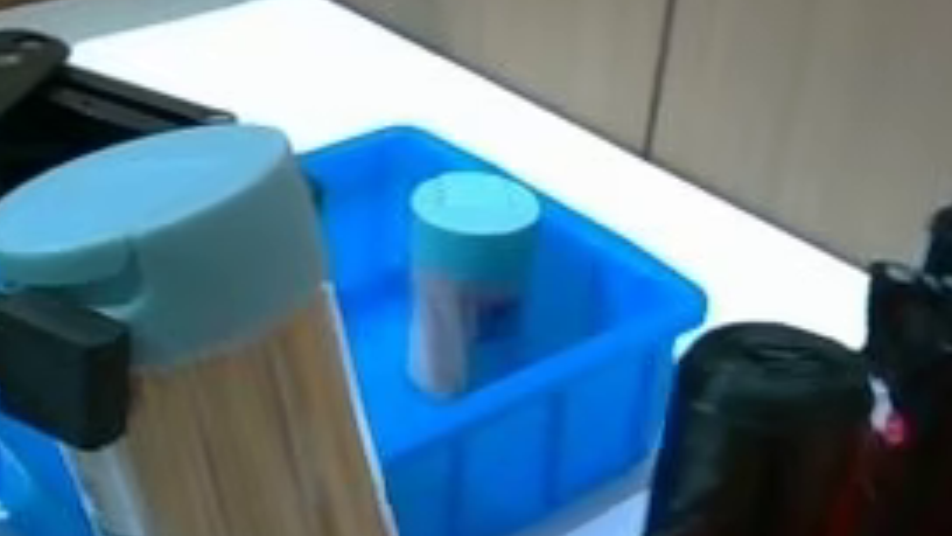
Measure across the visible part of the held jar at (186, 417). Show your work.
Physical span ≈ 4.5 cm
Edge pixels: (70, 463), (347, 354)
Apparent span = √((347 − 70)² + (463 − 354)²) = 298 px
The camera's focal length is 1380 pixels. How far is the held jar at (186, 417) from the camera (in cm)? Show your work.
Distance = focal length × physical span / apparent span = 1380 × 4.5 / 298 = 20.8 cm
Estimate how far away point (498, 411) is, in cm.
44.0
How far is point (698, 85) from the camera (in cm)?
71.3
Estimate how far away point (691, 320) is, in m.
0.490
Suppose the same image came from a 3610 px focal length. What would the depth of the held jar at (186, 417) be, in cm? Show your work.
Distance = focal length × physical span / apparent span = 3610 × 4.5 / 298 = 54.5 cm
